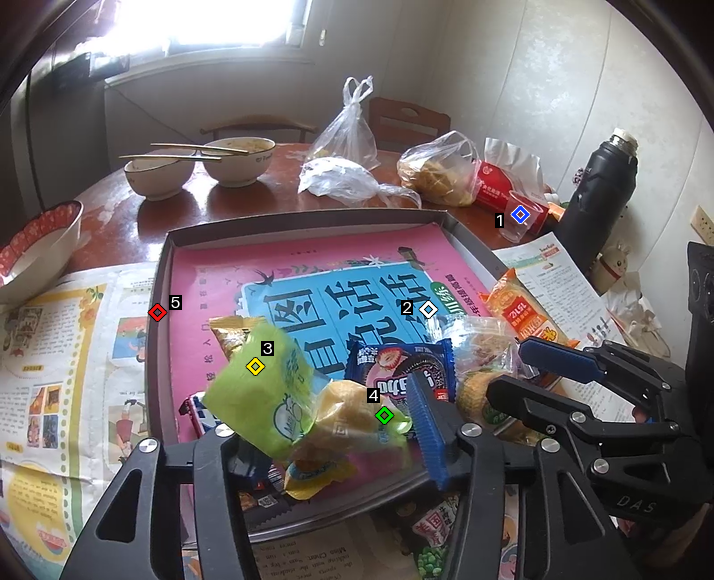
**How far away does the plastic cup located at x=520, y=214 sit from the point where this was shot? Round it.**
About 37 centimetres.

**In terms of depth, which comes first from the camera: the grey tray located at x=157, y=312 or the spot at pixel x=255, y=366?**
The spot at pixel x=255, y=366.

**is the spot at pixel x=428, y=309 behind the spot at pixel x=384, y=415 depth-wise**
Yep.

